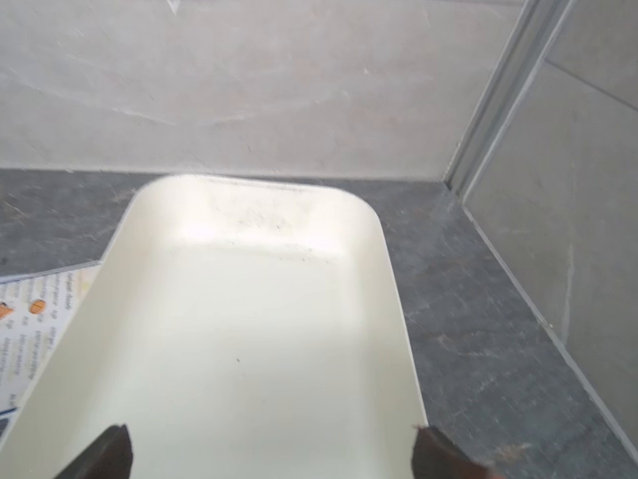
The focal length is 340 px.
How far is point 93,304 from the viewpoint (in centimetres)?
24.6

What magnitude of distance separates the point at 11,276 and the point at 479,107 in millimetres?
638

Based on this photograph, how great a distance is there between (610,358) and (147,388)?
47.1cm

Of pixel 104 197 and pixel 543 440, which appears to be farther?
pixel 104 197

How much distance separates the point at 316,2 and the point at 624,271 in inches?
17.08

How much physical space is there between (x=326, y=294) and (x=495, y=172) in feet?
1.167

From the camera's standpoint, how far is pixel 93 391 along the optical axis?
248mm

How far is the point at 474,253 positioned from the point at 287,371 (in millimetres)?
296

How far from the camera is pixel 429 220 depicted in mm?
499

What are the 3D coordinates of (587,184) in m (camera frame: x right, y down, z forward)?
(0.302, -0.057, 0.430)

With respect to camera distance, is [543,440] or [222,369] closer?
[222,369]

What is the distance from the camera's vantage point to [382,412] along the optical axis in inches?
11.45

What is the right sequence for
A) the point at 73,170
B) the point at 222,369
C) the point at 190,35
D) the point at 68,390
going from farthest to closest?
the point at 73,170 > the point at 190,35 > the point at 222,369 > the point at 68,390

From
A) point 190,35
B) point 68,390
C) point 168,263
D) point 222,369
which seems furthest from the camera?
point 190,35

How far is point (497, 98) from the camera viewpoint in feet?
1.720

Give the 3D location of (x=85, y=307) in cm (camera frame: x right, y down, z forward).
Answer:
(-18.0, 4.9, 23.7)

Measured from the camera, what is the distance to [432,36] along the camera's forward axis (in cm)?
46.7

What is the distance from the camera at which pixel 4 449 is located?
0.168m

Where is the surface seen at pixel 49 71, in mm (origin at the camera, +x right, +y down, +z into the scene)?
(-345, -200, 394)

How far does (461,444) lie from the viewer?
0.960 ft

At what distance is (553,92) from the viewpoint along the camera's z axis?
475 mm

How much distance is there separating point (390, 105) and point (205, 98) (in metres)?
0.267

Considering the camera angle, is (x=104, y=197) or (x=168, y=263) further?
(x=104, y=197)
